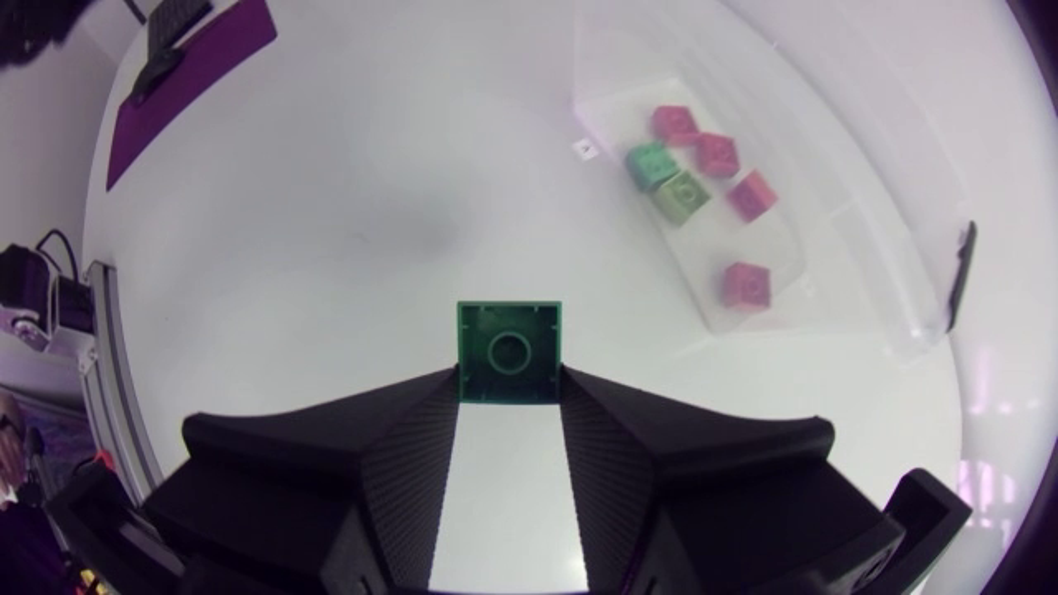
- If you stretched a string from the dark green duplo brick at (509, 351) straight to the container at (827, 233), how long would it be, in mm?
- around 126 mm
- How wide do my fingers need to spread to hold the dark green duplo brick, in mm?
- around 29 mm
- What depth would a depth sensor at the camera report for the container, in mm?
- around 106 mm
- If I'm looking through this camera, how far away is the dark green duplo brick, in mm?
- around 107 mm
